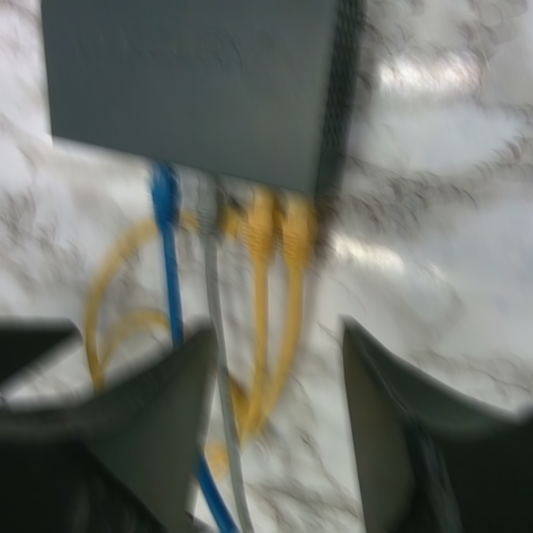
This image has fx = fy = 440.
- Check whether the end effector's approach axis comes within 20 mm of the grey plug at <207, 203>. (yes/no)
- No.
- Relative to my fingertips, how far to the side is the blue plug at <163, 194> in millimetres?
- Left: 57 mm.
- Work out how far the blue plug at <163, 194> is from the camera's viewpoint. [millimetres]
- About 216 mm.
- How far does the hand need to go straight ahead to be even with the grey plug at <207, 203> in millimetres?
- About 75 mm.
